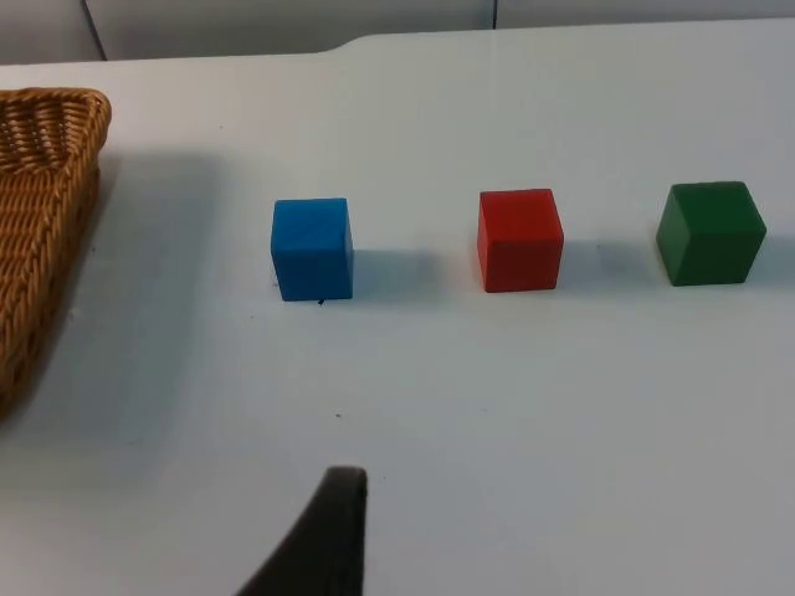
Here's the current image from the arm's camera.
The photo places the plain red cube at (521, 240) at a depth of 49.1 centimetres.
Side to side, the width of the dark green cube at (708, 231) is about 7.4 centimetres.
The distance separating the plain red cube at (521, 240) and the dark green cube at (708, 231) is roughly 11.9 centimetres.
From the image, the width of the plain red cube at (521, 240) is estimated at 5.9 centimetres.
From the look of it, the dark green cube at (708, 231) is 48.8 centimetres from the camera.
